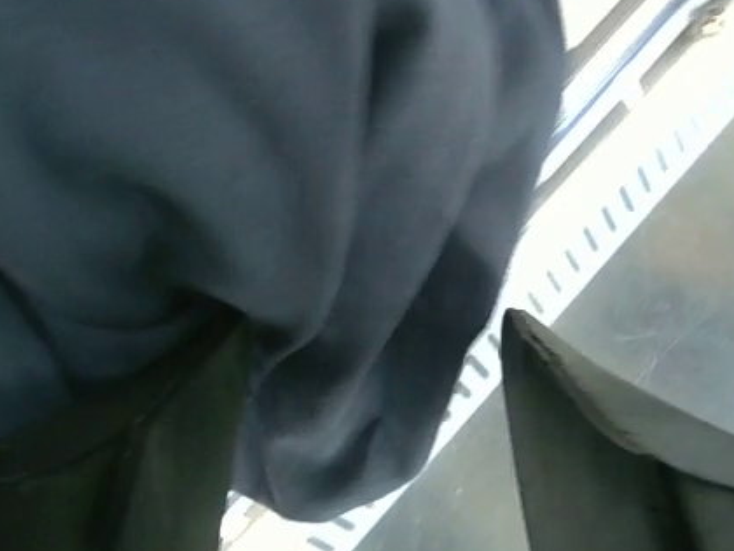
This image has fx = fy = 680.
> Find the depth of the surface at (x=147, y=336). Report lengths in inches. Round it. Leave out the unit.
5
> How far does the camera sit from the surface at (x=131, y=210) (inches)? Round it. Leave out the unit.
4
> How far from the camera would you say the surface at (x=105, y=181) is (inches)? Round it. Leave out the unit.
4
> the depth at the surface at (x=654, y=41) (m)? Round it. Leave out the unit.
0.24
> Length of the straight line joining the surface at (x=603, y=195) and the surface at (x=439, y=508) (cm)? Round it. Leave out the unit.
14
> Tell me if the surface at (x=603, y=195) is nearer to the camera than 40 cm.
yes
